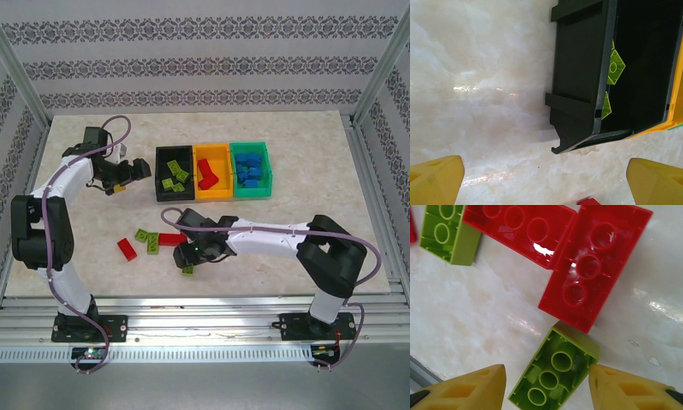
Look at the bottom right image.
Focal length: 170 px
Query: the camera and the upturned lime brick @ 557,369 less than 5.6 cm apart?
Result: no
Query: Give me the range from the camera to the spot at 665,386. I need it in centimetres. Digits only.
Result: 6.7
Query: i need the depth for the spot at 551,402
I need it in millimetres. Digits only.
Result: 116
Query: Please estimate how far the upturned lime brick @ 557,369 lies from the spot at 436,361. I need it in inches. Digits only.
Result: 5.4
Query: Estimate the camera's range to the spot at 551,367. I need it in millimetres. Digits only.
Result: 104
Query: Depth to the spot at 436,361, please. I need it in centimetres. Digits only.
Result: 16.8
